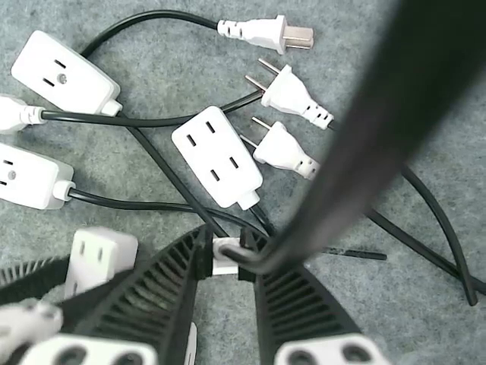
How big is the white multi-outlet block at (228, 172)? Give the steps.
Physical span ≈ 5.7 cm
Endpoints: (192, 118), (251, 206)
Apparent span = √((251 − 192)² + (206 − 118)²) = 106 px
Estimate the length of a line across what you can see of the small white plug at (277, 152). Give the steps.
Physical span ≈ 2.0 cm
Endpoints: (266, 163), (294, 137)
Apparent span = √((294 − 266)² + (163 − 137)²) = 38 px
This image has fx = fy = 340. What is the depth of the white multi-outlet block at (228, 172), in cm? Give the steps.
Distance from the camera = focal length × physical span ÷ apparent span = 340 × 5.7 ÷ 106 = 18.3 cm
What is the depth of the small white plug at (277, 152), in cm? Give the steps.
Distance from the camera = focal length × physical span ÷ apparent span = 340 × 2.0 ÷ 38 = 17.9 cm
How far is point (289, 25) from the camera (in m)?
0.199
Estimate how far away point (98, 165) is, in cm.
21.0
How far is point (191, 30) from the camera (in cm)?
20.6
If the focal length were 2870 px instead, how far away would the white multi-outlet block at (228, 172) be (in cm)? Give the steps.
Distance from the camera = focal length × physical span ÷ apparent span = 2870 × 5.7 ÷ 106 = 154.3 cm
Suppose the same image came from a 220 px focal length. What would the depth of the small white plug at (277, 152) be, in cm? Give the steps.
Distance from the camera = focal length × physical span ÷ apparent span = 220 × 2.0 ÷ 38 = 11.6 cm
